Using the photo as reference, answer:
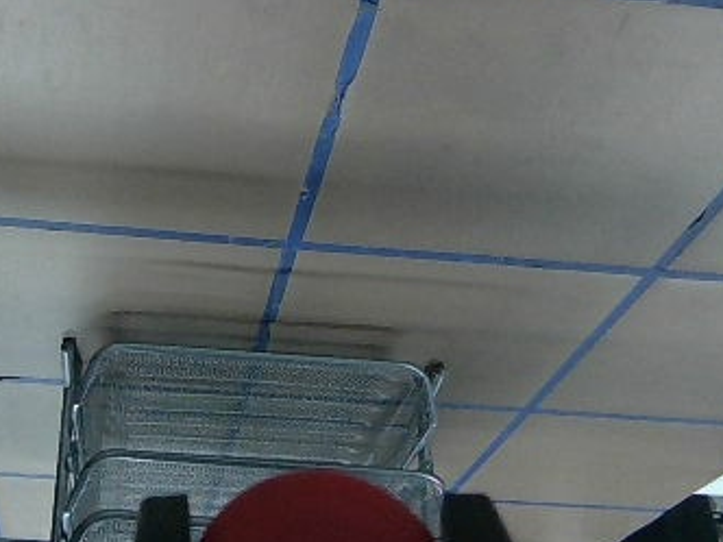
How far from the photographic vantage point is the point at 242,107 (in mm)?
518

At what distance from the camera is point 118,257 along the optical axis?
0.64 metres

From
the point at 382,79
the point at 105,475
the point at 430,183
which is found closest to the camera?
the point at 382,79

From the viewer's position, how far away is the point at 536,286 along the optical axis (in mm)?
696

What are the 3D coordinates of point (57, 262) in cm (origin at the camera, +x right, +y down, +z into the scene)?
(-19.9, -0.5, 64.6)

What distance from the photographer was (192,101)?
1.674 ft

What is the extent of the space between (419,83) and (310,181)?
101 millimetres

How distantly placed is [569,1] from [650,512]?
0.80 metres

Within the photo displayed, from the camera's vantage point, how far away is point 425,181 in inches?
23.01

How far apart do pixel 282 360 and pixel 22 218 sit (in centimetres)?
23.3

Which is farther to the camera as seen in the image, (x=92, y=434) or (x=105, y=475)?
(x=92, y=434)

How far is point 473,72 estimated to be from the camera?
0.50m

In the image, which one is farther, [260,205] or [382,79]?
[260,205]

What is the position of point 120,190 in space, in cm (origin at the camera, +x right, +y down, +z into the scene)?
(-14.1, -4.7, 57.9)

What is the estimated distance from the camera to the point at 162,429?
2.608ft

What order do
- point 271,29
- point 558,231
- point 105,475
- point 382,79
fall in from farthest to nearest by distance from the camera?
point 105,475 > point 558,231 > point 382,79 > point 271,29

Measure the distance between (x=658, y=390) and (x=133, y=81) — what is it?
1.770ft

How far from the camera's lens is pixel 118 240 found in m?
0.62

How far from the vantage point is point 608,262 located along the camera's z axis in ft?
2.21

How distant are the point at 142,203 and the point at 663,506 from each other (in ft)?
2.46

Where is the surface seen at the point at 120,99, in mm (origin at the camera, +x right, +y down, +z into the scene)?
(-124, -89, 505)

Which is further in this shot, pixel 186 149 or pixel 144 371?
pixel 144 371

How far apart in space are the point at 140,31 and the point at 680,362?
522mm
